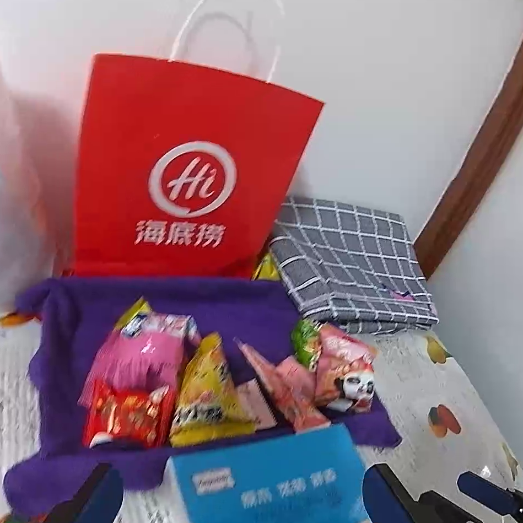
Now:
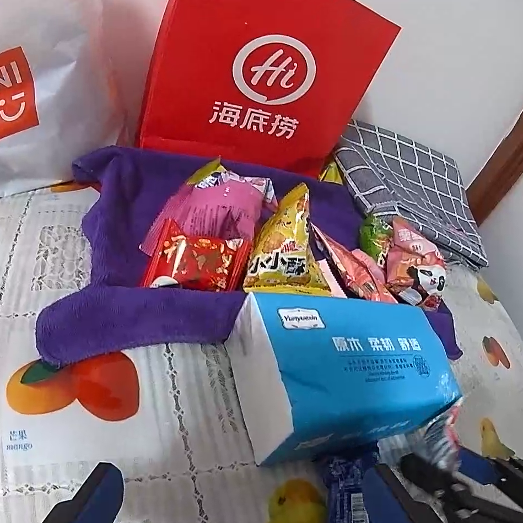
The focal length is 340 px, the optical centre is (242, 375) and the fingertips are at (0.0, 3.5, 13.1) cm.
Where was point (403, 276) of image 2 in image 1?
[329, 388]
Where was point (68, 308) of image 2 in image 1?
[25, 476]
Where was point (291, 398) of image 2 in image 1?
out of view
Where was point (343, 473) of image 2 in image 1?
out of view
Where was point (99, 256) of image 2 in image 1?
[43, 425]
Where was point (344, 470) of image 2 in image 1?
out of view
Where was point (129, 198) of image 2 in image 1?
[69, 337]
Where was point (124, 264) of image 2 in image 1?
[67, 420]
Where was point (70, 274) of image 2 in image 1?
[24, 427]
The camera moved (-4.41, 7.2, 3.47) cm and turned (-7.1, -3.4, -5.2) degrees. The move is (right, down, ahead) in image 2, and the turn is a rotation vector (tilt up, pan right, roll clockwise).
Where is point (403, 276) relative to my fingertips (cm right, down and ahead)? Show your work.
Match in image 1: (329, 388)
Lens distortion: too large to triangulate
Estimated depth ≈ 27.4 cm
Right of the camera ≈ 14.5 cm
Down from the camera ≈ -9.0 cm
From the fingertips = (right, down, depth) - fingertips = (14.5, -9.0, 27.4) - (0.0, 3.5, 13.1) = (14.5, -12.5, 14.3) cm
If I closed now, would that point be between the fingertips? no
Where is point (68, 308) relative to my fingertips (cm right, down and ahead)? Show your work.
Match in image 1: (25, 476)
Lens distortion: too large to triangulate
Estimated depth ≈ 17.8 cm
Right of the camera ≈ -10.2 cm
Down from the camera ≈ -3.9 cm
From the fingertips = (right, down, depth) - fingertips = (-10.2, -3.9, 17.8) - (0.0, 3.5, 13.1) = (-10.2, -7.4, 4.7) cm
If I closed now, would that point be between the fingertips? no
